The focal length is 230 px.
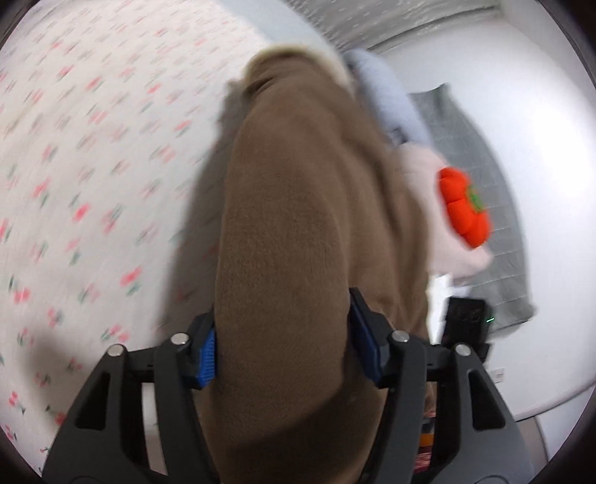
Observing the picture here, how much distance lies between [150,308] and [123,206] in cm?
7.2

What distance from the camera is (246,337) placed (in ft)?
0.268

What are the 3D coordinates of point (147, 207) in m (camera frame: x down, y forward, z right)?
(-0.021, 0.136, -0.099)

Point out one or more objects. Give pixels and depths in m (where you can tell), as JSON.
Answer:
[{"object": "grey quilted blanket", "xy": [481, 156]}, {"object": "floral sheet", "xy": [82, 156]}, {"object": "orange pumpkin plush", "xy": [464, 208], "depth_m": 0.673}, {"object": "large brown fleece garment", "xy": [293, 231], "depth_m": 0.097}, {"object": "pink cloth", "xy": [440, 223], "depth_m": 0.685}]

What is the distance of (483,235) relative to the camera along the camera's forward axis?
26.78 inches

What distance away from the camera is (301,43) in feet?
1.760

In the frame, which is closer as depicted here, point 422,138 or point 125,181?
point 125,181

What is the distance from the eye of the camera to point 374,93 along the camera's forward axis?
2.932ft

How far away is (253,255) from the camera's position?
9.4cm

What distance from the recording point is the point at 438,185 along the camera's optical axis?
74.4cm

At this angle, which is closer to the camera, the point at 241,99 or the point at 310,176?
the point at 310,176

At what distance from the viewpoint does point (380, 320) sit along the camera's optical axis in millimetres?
83

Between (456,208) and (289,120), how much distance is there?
830 mm

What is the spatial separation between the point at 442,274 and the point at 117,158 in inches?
33.42

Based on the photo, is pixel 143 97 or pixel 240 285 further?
pixel 143 97

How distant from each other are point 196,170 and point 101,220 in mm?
85

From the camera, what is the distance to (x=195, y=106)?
18.7cm

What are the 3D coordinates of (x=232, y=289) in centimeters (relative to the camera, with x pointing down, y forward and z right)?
(2.1, 9.0, -2.3)
